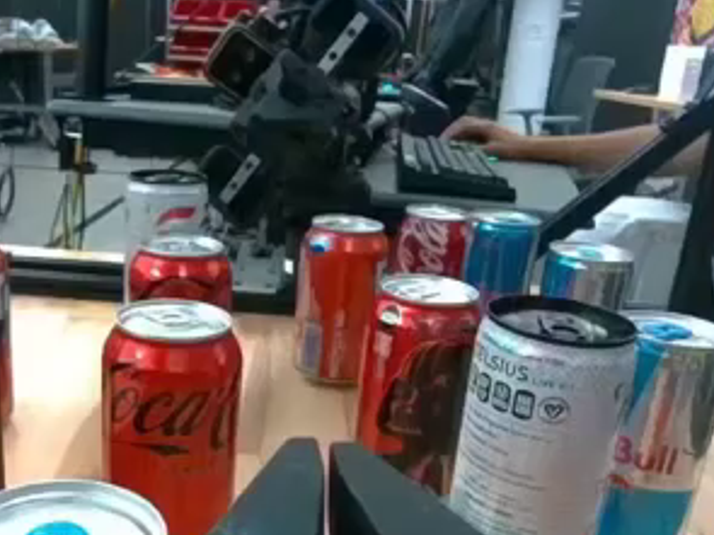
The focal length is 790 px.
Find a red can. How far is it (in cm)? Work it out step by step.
Location: (175, 352)
Opposite edges: (105, 433), (235, 433)
Size in the image = 235 - 105 = 130 px
Real size ≈ 5.9 cm
Distance = focal length * real size / size in the image = 790 * 5.9 / 130 = 35.9 cm
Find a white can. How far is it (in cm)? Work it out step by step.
Location: (550, 376)
Opposite edges: (463, 414), (608, 451)
Size in the image = sqrt((608 - 463)^2 + (451 - 414)^2) = 150 px
Real size ≈ 5.2 cm
Distance = focal length * real size / size in the image = 790 * 5.2 / 150 = 27.4 cm
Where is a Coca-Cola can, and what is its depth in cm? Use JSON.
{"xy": [427, 303], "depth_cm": 41.1}
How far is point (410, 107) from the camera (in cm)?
194.2
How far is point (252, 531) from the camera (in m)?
0.075
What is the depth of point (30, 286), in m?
0.779
